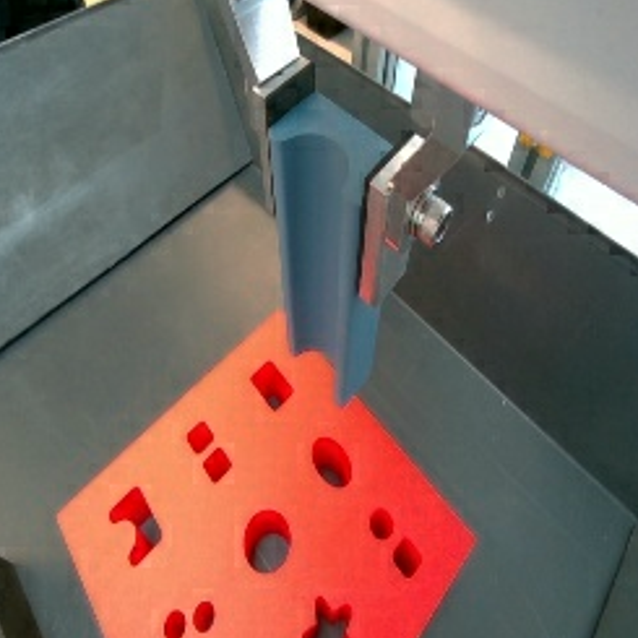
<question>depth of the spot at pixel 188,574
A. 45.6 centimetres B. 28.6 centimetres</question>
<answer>B. 28.6 centimetres</answer>
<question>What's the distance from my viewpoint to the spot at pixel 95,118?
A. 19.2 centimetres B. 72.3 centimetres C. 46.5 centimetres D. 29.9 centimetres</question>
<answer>C. 46.5 centimetres</answer>
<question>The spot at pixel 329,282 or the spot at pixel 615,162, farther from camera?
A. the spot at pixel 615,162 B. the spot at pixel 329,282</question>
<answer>B. the spot at pixel 329,282</answer>
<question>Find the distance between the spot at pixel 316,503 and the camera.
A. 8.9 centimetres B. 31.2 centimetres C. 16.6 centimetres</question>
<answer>B. 31.2 centimetres</answer>
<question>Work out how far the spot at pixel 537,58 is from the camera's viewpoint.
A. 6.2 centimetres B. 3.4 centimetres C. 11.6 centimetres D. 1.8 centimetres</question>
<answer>A. 6.2 centimetres</answer>
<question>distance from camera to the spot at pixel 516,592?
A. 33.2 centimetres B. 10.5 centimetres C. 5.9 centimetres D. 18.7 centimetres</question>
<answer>A. 33.2 centimetres</answer>
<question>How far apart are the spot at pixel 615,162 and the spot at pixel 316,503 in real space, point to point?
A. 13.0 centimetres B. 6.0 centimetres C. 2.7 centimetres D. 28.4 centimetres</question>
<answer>D. 28.4 centimetres</answer>
